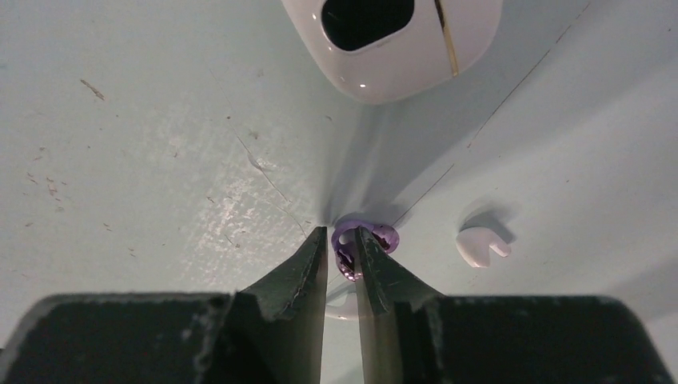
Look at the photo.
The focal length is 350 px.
How far do the fingertips need to slide left or right to match up with the white earbud at [476, 239] (inches)?
right: 2.4 inches
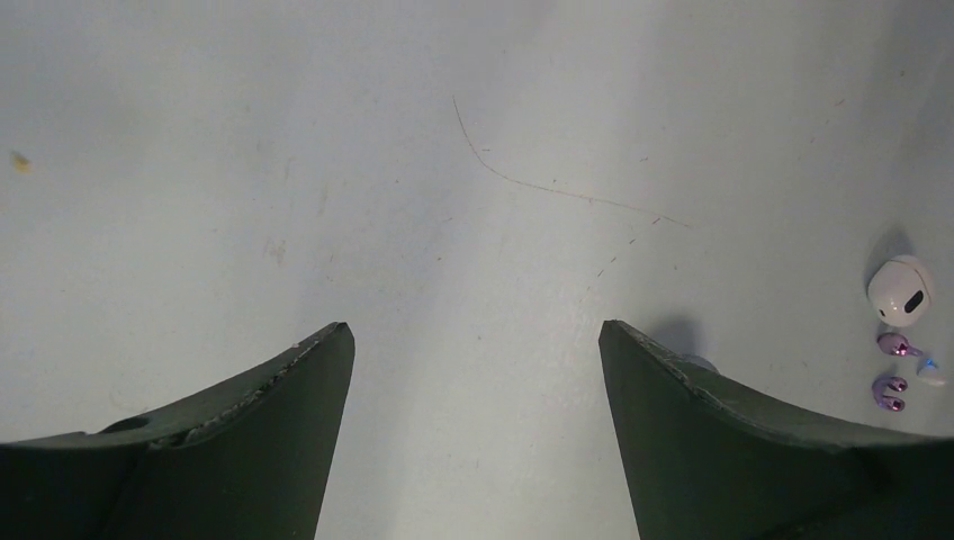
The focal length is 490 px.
How far do the fingertips need to slide left or right to match up with the purple earbud at [892, 342] (inches)?
right: 13.1 inches
